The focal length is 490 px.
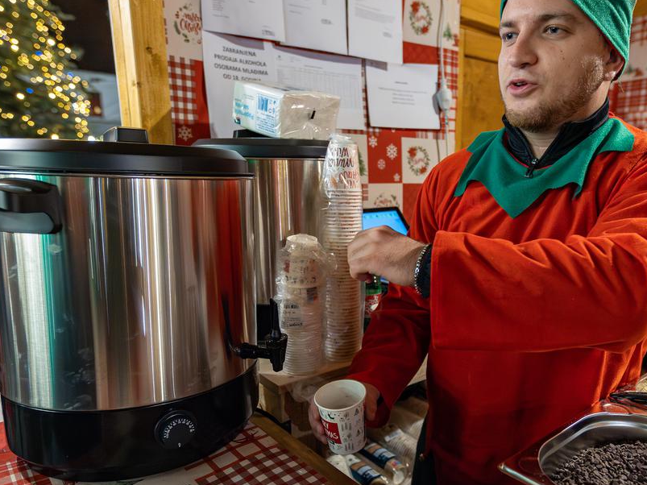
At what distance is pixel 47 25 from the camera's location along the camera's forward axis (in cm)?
286

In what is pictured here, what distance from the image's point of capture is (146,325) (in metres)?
0.70

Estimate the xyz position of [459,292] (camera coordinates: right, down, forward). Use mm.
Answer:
(204, 74, 682)

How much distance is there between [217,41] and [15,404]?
1225 mm

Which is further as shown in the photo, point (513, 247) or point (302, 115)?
point (302, 115)

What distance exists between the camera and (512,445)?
2.88 feet

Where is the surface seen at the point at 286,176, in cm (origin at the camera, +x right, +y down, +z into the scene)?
(-8, -16, 125)

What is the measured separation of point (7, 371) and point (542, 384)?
855mm

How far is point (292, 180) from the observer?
126 centimetres

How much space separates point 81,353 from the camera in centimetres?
69

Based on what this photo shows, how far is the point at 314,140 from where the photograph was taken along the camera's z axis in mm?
1308

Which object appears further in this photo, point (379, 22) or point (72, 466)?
point (379, 22)

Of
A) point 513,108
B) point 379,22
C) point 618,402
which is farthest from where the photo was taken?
point 379,22

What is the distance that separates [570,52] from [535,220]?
1.01 feet

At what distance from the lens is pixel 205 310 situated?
746mm

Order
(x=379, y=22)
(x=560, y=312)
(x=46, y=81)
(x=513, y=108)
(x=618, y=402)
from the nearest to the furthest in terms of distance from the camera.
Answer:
(x=560, y=312) → (x=618, y=402) → (x=513, y=108) → (x=379, y=22) → (x=46, y=81)

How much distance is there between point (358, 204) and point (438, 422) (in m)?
0.54

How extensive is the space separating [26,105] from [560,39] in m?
2.82

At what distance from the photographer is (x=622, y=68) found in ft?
3.07

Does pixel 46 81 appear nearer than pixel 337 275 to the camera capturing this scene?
No

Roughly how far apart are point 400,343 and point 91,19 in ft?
13.3

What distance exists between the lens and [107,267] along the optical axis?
26.7 inches

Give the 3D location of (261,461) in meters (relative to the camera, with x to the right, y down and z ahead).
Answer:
(-0.09, 0.36, 0.81)
